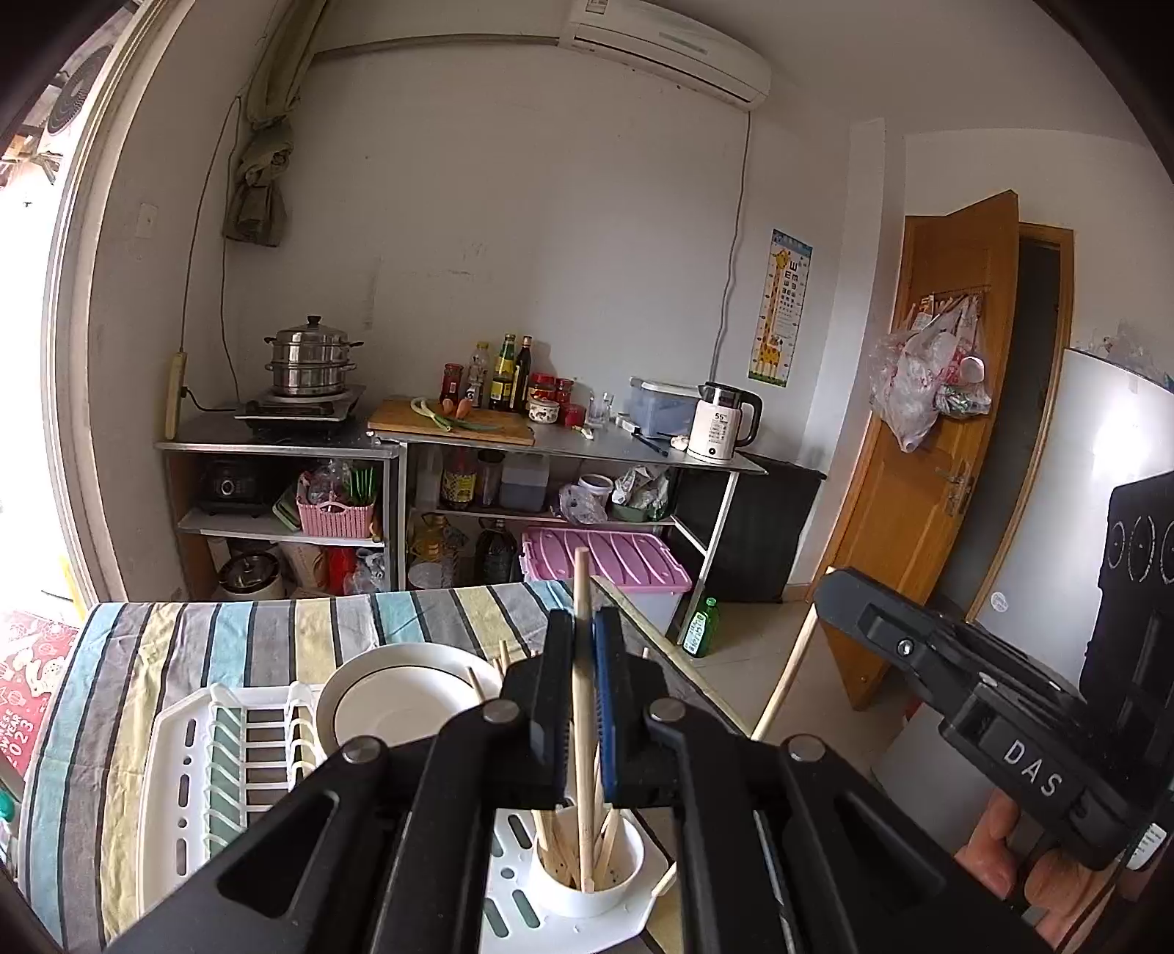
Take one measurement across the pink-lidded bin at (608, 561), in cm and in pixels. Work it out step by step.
Real size ≈ 58.4 cm
Edge pixels: (529, 529), (682, 597)
Size in the image = √((682 − 529)² + (597 − 529)²) = 167 px
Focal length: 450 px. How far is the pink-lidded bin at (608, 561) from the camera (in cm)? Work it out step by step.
Distance = focal length × real size ÷ size in the image = 450 × 58.4 ÷ 167 = 157.4 cm
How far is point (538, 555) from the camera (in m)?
1.461
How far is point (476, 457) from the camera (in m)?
1.482
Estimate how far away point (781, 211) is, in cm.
149.4
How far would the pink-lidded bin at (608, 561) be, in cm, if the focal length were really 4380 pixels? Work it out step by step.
Distance = focal length × real size ÷ size in the image = 4380 × 58.4 ÷ 167 = 1531.7 cm
